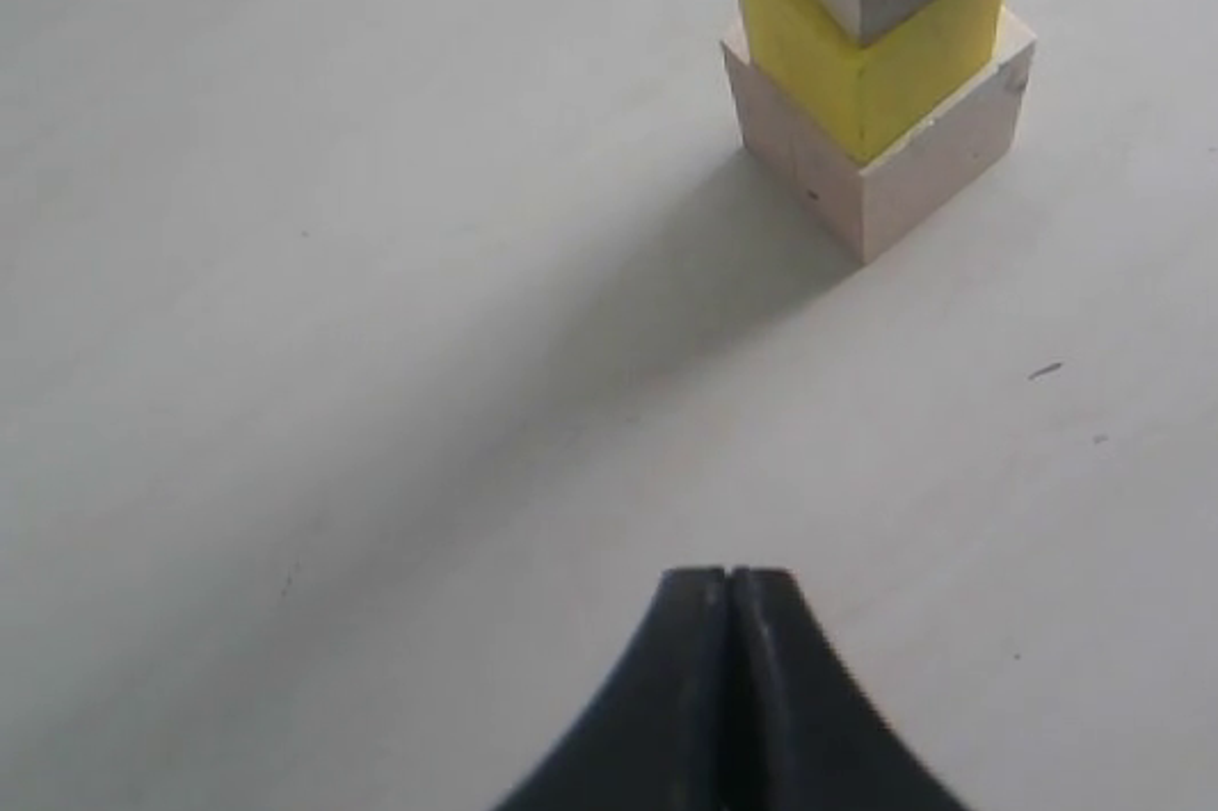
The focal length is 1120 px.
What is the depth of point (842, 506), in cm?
42.5
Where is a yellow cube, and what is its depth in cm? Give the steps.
Location: (864, 94)
Endpoints: (750, 45), (990, 56)
Size in pixels = sqrt((990 - 750)^2 + (56 - 45)^2) = 240 px
Actual size ≈ 8.0 cm
Depth = focal length * actual size / size in pixels = 1120 * 8.0 / 240 = 37.3 cm
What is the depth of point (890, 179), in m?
0.399
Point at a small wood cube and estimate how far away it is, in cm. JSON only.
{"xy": [871, 204], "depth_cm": 40.7}
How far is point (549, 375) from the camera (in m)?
0.456
